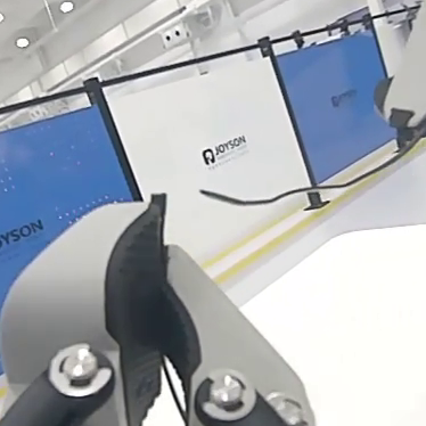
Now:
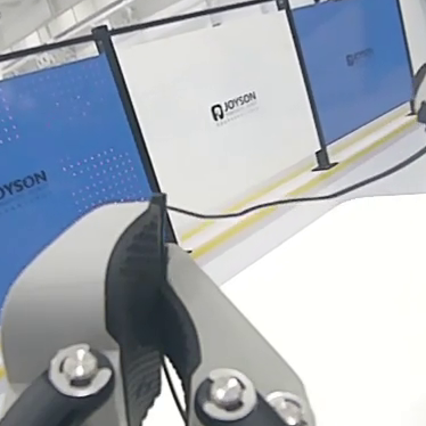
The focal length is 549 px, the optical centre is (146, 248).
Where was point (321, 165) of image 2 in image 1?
[313, 204]
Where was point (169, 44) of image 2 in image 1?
[158, 93]
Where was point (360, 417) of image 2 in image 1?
out of view
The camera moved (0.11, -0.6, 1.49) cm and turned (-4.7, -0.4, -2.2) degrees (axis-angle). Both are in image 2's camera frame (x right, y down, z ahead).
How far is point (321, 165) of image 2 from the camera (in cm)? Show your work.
Match in image 1: (313, 204)
Lens distortion: small
Corrected for the turn = (313, 204) rotated by (4.7, 0.4, 2.2) degrees = (321, 165)
Parallax in x = 321 − 321 = 0 px, too small to triangulate
Estimated depth ≈ 339.3 cm
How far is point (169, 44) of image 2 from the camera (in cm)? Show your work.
Match in image 1: (158, 93)
Lens distortion: small
Corrected for the turn = (158, 93) rotated by (4.7, 0.4, 2.2) degrees = (169, 44)
Parallax in x = 169 − 169 = 0 px, too small to triangulate
Estimated depth ≈ 275.9 cm
